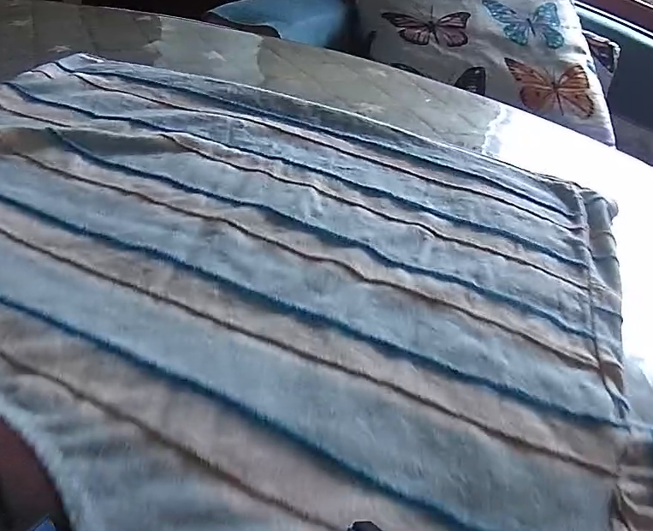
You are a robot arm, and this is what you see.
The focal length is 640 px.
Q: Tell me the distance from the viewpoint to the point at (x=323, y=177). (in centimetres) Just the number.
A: 36.6
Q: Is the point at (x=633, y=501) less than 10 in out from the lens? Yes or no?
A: yes
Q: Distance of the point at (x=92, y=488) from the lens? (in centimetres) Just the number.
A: 16.0
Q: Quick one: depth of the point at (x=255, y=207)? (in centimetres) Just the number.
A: 31.9
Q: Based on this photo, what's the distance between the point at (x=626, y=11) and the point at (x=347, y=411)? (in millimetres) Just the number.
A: 2190
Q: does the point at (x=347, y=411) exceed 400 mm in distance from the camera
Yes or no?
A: no
